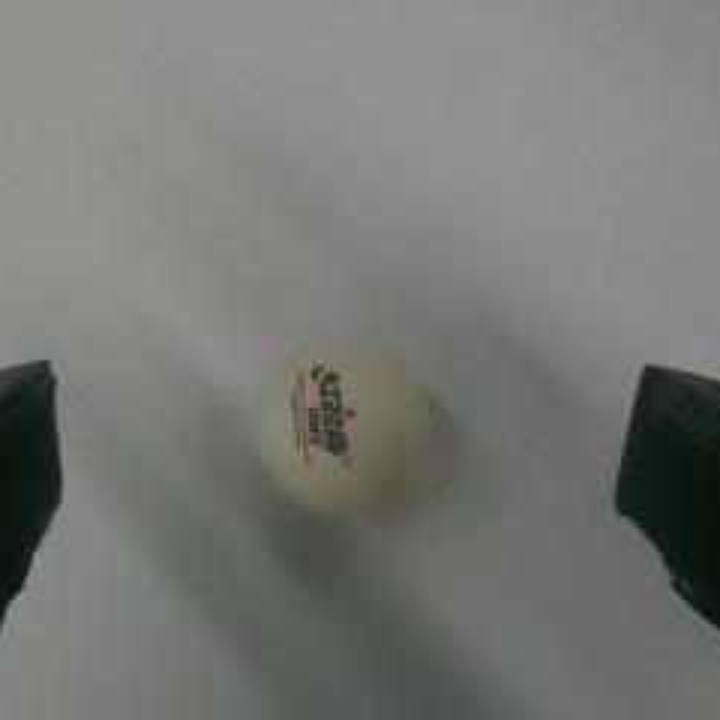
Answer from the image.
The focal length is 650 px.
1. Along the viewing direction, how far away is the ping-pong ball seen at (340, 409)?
Around 132 mm.
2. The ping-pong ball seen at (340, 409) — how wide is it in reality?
Maybe 38 mm.
